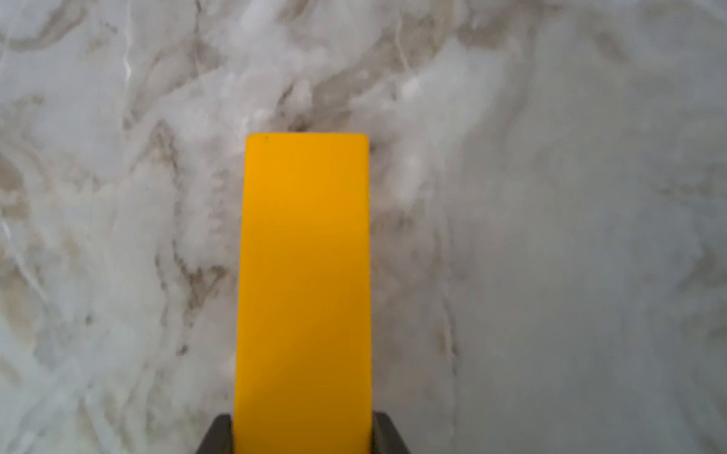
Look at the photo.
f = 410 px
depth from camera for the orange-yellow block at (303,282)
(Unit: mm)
The orange-yellow block at (303,282) appears at a camera distance of 89 mm.
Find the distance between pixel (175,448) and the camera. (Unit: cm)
The camera sees pixel (175,448) at a depth of 9.5 cm.
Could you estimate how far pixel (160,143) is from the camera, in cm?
From where the picture was taken, pixel (160,143) is about 10.4 cm away.
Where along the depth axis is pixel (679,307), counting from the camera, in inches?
Pixel (679,307) sits 4.6 in from the camera.
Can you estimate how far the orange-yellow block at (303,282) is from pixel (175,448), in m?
The distance separating pixel (175,448) and the orange-yellow block at (303,282) is roughly 0.050 m.
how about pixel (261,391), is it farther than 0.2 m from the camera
No
